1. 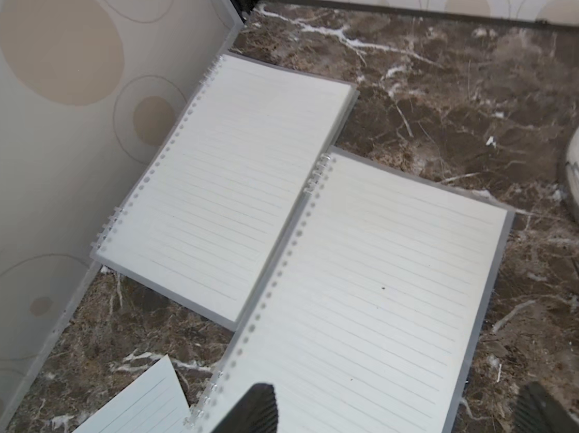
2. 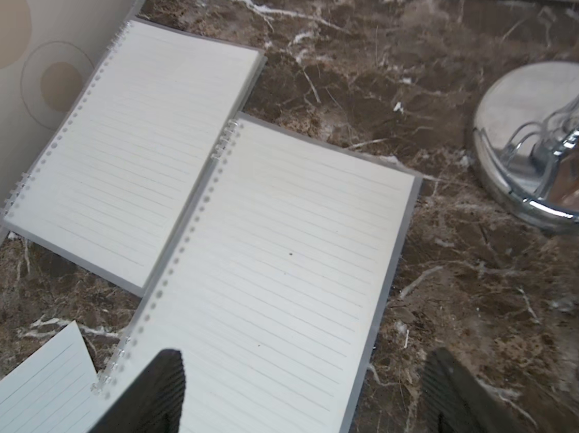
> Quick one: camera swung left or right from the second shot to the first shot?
left
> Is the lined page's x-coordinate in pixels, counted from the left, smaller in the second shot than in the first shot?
yes
